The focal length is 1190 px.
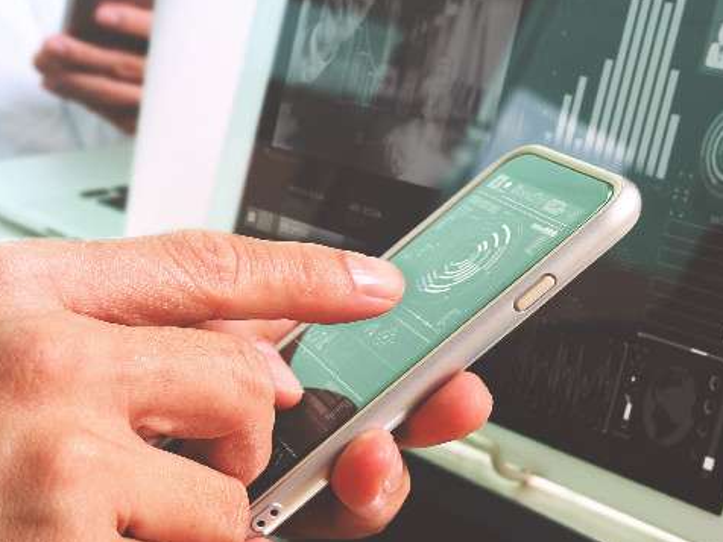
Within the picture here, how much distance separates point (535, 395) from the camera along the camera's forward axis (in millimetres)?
510

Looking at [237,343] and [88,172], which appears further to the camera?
[88,172]

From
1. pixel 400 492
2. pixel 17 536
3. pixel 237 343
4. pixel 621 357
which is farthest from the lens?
pixel 621 357

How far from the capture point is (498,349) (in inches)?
20.3

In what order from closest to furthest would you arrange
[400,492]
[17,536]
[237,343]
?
[17,536] < [237,343] < [400,492]

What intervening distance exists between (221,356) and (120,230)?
496 mm

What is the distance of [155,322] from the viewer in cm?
34

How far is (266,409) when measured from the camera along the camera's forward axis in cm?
34

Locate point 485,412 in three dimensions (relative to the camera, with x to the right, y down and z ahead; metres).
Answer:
(0.04, 0.05, 0.42)

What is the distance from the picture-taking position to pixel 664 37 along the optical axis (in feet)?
1.58

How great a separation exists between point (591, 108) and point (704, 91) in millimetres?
44

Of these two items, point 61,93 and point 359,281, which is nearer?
point 359,281

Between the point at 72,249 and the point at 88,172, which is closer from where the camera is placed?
the point at 72,249

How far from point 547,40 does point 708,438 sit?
0.17 meters

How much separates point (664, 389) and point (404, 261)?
0.12 meters

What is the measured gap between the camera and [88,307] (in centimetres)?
33

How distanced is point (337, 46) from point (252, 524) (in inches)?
11.6

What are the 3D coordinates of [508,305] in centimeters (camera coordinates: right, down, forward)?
(4, 1, 37)

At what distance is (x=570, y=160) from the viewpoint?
0.41 meters

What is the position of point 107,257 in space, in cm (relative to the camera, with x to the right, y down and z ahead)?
(-7, 0, 33)

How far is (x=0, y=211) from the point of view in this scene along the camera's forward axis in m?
0.85

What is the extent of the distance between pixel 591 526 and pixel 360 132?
0.21 m

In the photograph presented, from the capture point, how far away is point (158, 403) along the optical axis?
31 cm
